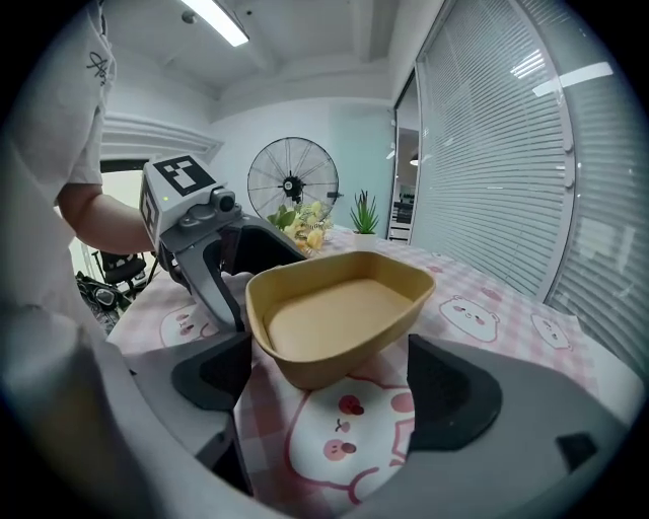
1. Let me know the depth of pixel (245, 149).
195.6 cm
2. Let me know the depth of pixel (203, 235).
12.8 cm
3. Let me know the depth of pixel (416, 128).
160.1 cm
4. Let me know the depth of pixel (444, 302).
17.5 cm
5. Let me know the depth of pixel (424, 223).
102.1 cm
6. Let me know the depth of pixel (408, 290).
17.3 cm
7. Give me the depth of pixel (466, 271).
26.4 cm
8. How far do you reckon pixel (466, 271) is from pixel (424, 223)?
92.0 cm
